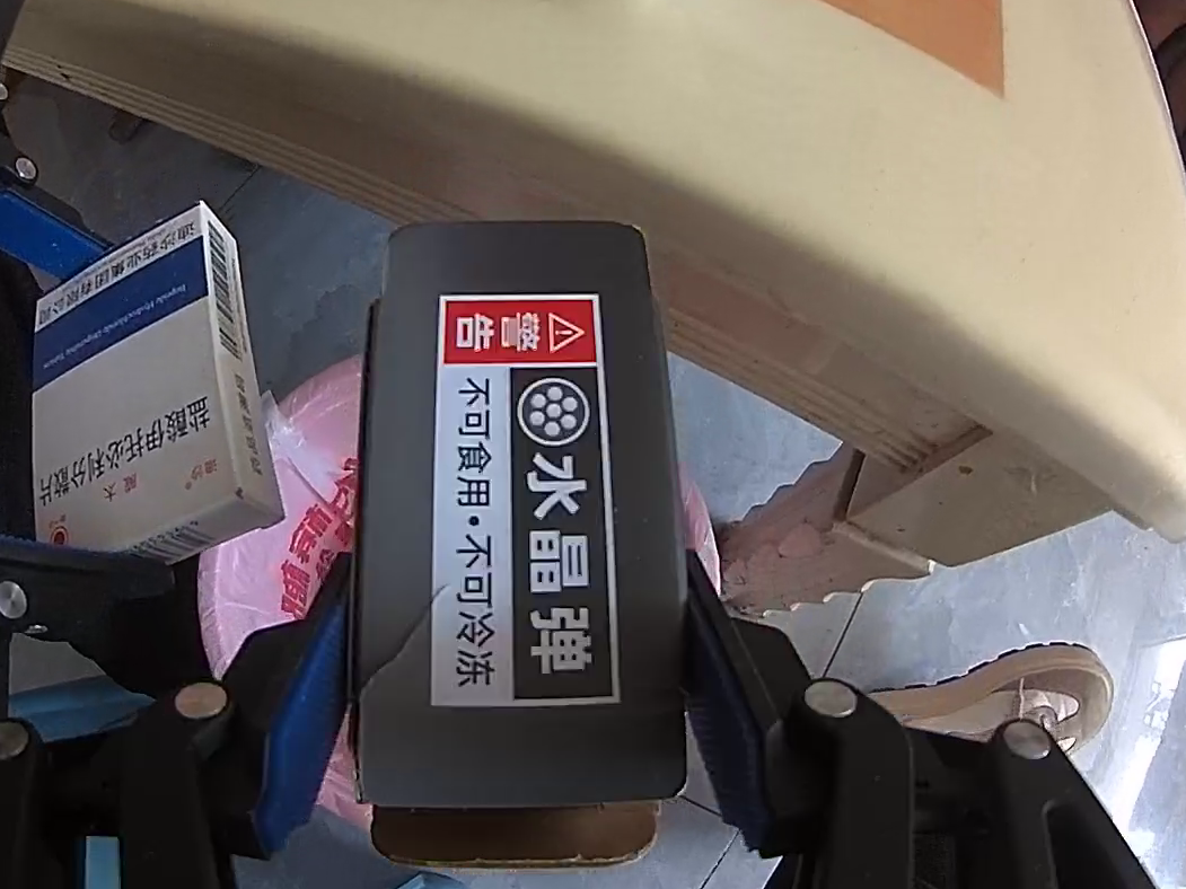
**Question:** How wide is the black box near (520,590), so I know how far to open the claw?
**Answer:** 1.9 inches.

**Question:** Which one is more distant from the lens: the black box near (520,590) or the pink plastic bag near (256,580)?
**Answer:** The pink plastic bag.

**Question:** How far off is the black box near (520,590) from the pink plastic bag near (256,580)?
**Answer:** 11.9 inches.

